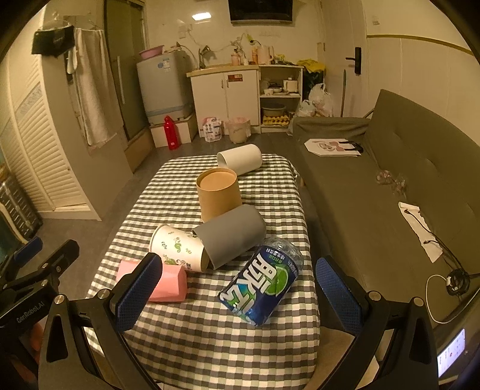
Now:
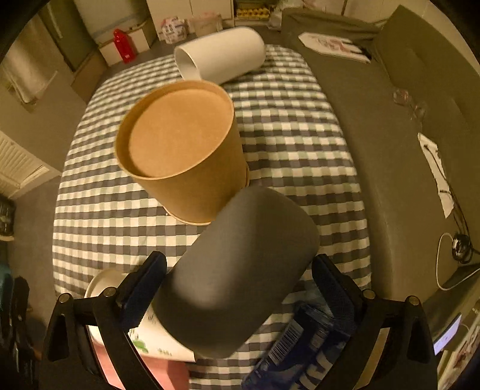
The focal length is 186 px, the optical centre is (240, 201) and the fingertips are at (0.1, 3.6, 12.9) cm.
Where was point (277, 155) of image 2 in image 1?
[259, 207]
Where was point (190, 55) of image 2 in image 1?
[224, 157]
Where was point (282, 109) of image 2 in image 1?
[266, 188]
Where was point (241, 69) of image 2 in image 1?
[248, 168]
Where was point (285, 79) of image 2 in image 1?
[272, 174]
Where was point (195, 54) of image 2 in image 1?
[226, 157]
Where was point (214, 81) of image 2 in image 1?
[233, 170]
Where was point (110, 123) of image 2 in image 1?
[176, 184]
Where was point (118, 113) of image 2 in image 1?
[180, 180]
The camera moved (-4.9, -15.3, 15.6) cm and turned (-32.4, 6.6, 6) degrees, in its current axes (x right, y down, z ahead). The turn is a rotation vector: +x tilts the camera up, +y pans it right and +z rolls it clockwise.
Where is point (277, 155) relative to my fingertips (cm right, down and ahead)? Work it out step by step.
Match in image 1: (259, 207)
Lens distortion: small
With the camera's turn undone = (259, 207) rotated by (32.4, -6.6, -6) degrees = (233, 90)
Shift in y = 90 - 155 = -65 px
Pixels from centre = 90 - 201 = -111 px
Depth = (focal length * move down - pixels from centre * move ahead) / shift = (186 * (-15.3) - (-111) * 15.6) / (-65) = (-2845.8 - (-1731.6)) / (-65) = -1114.2 / (-65) = 17.1 cm
Right of the camera ~ 3.6 cm
Down from the camera ~ -4.4 cm
From the fingertips = (right, down, depth) - fingertips = (3.6, -4.4, 17.1) - (0.1, 3.6, 12.9) = (3.5, -8.0, 4.2) cm
If I closed now, would that point be between the fingertips? no
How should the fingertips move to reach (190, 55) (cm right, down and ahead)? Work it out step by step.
Match in image 1: (224, 157)
Lens distortion: too large to triangulate
Depth by eye ~ 14.3 cm
Right of the camera ~ -5.2 cm
Down from the camera ~ -15.2 cm
From the fingertips = (right, down, depth) - fingertips = (-5.2, -15.2, 14.3) - (0.1, 3.6, 12.9) = (-5.3, -18.8, 1.4) cm
If I closed now, would that point be between the fingertips? no
